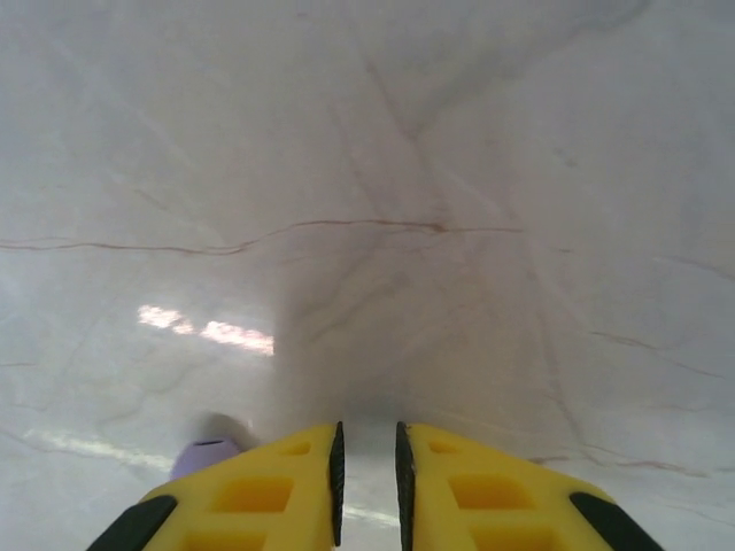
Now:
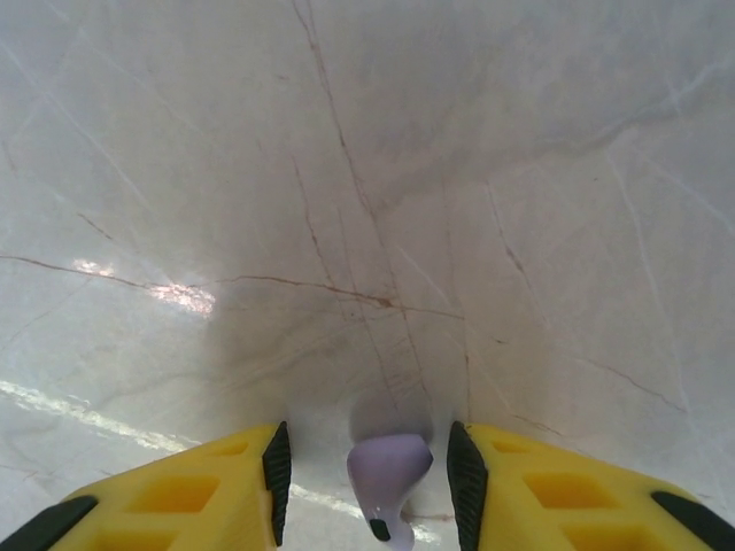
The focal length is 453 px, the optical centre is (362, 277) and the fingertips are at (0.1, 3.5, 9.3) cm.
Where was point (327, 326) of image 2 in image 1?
[384, 263]
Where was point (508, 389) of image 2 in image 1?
[581, 303]
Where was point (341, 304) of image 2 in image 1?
[394, 237]
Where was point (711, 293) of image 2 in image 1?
out of view
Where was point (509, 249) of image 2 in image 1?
[557, 146]
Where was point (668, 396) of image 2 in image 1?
out of view
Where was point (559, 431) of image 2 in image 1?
[648, 343]
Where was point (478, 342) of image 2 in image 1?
[540, 255]
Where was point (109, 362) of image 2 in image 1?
[180, 335]
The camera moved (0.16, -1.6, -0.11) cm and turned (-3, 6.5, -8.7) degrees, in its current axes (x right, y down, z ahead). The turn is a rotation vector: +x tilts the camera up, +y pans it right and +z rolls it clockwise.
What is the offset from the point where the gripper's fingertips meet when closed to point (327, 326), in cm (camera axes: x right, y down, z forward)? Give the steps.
Match in image 1: (384, 263)
Lens distortion: small
Without the rotation = (384, 263) rotated by (3, -6.5, 8.7) degrees = (336, 239)
Disparity in y = 239 - 326 = -87 px
Pixels from centre = 239 - 277 = -38 px
Depth = (focal length × move down - pixels from centre × move ahead) / disparity = (453 × (-1.6) - (-38) × (-0.11)) / (-87) = (-724.8 - 4.18) / (-87) = -728.98 / (-87) = 8.4 cm
Right of the camera = (x - centre x) × depth / focal length = (327 - 362) × 8.4 / 453 = -0.6 cm
Down from the camera = (y - centre y) × depth / focal length = (326 - 277) × 8.4 / 453 = 0.9 cm
From the fingertips = (right, down, depth) - fingertips = (-0.6, 0.9, 8.4) - (0.1, 3.5, 9.3) = (-0.7, -2.6, -0.9) cm
Would closing now pinch that exact spot? no
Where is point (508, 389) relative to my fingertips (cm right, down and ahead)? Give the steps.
Match in image 1: (581, 303)
Lens distortion: small
Without the rotation = (581, 303) rotated by (3, -6.5, 8.7) degrees = (516, 306)
Disparity in y = 306 - 389 = -83 px
Pixels from centre = 306 - 277 = 29 px
Depth = (focal length × move down - pixels from centre × move ahead) / disparity = (453 × (-1.6) - 29 × (-0.11)) / (-83) = (-724.8 - (-3.19)) / (-83) = -721.61 / (-83) = 8.7 cm
Right of the camera = (x - centre x) × depth / focal length = (508 - 362) × 8.7 / 453 = 2.8 cm
Down from the camera = (y - centre y) × depth / focal length = (389 - 277) × 8.7 / 453 = 2.2 cm
From the fingertips = (right, down, depth) - fingertips = (2.8, 2.2, 8.7) - (0.1, 3.5, 9.3) = (2.7, -1.3, -0.6) cm
Would closing now pinch that exact spot? maybe
